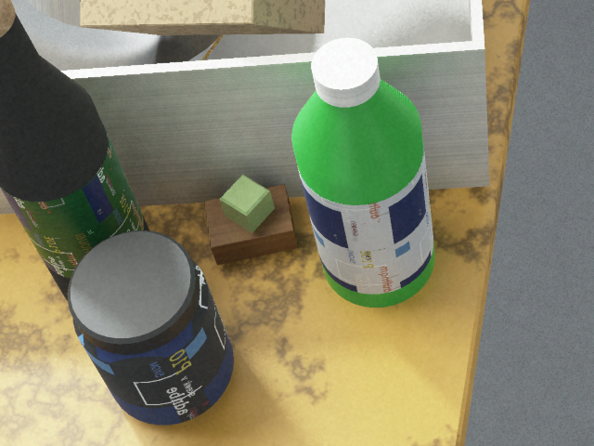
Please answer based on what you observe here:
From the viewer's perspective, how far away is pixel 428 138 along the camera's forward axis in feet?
2.327

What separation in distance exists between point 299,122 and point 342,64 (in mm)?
50

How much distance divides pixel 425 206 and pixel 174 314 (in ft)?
0.468

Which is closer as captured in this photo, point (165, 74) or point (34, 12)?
point (165, 74)

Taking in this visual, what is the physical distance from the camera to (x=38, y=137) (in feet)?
2.001

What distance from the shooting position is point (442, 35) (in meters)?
0.807

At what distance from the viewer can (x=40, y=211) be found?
0.647 metres

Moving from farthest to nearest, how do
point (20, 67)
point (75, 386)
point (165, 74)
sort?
point (75, 386) > point (165, 74) > point (20, 67)

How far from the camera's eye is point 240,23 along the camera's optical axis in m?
0.653

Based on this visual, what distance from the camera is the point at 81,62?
0.740 m

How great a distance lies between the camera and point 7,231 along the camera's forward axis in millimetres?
776

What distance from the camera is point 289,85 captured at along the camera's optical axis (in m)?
0.674

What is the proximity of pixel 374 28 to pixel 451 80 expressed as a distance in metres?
0.162

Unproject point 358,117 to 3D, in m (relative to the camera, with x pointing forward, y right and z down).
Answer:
(0.599, 0.028, -0.048)

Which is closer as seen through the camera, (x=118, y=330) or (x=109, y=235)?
(x=118, y=330)

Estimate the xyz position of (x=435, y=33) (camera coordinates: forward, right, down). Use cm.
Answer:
(80.8, 8.6, -11.7)

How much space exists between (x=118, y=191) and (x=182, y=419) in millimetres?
123
